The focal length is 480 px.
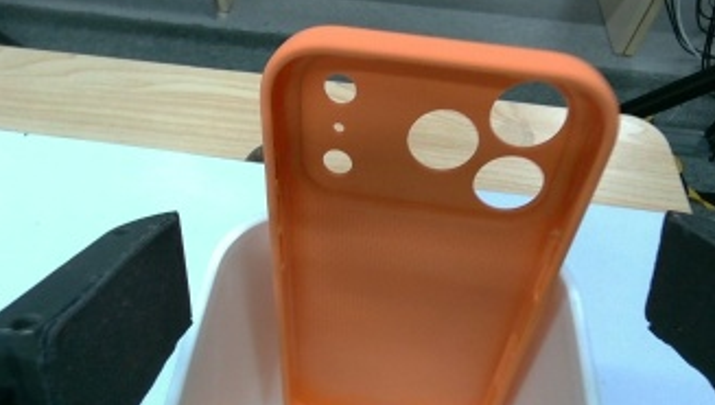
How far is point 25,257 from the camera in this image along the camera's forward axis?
236 millimetres

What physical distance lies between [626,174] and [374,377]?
0.23 meters

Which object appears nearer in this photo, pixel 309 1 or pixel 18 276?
pixel 18 276

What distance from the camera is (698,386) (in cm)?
19.4

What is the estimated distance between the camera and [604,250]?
23.4 centimetres

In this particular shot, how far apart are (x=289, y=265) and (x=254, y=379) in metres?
0.06

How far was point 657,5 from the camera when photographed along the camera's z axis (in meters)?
1.17

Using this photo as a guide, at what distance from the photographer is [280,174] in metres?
0.11

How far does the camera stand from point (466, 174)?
108 millimetres

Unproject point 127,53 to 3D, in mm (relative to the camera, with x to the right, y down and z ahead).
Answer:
(-628, -408, 1312)

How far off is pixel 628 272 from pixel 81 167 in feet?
0.96

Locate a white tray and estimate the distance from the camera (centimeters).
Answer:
(239,371), 14.9 centimeters

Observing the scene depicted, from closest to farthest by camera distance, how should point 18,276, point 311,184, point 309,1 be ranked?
point 311,184 → point 18,276 → point 309,1

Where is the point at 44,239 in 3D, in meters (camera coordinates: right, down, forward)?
(-0.156, 0.019, 0.241)

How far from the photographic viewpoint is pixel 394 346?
0.488ft

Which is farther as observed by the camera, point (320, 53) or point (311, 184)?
point (311, 184)

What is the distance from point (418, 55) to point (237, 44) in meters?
1.36

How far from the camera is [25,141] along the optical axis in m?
0.28
